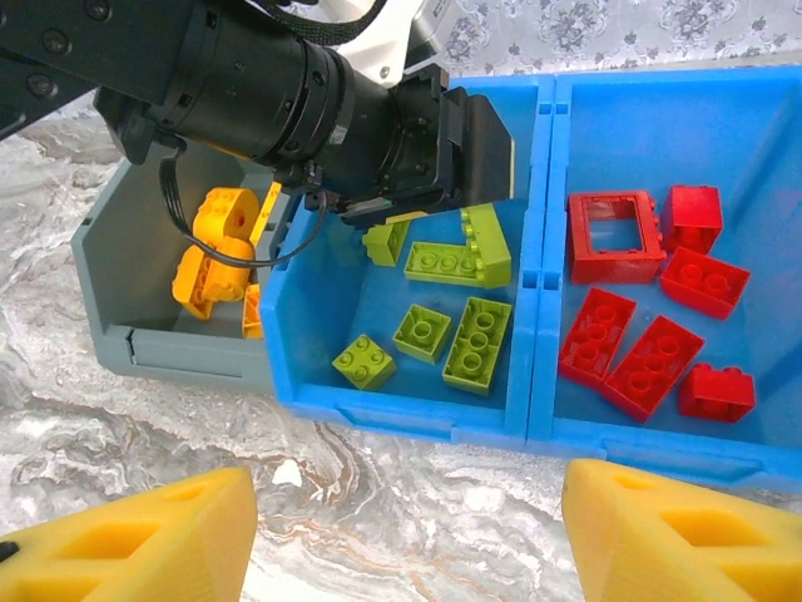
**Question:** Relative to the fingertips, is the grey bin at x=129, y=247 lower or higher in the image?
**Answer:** Higher

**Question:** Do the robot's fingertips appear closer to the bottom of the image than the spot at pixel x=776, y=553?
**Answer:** No

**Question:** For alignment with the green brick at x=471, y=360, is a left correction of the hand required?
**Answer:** No

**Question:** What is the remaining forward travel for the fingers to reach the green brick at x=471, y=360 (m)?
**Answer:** 0.216 metres

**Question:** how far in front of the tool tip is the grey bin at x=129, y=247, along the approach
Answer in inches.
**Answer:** 10.9 inches

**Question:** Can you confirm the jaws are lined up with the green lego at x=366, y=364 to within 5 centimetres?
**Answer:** No

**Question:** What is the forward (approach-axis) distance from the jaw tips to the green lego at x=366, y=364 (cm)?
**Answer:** 22.2 centimetres

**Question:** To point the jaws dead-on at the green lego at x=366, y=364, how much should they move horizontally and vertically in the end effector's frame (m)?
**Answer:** Left 0.026 metres and down 0.114 metres

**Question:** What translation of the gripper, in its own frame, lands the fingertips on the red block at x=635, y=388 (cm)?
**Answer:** Right 14.6 centimetres, down 10.7 centimetres and forward 18.3 centimetres

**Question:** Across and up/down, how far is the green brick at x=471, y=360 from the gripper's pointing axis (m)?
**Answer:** Right 0.047 metres and down 0.107 metres

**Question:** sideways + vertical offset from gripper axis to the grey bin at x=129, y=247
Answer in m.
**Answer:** Left 0.203 metres and down 0.046 metres

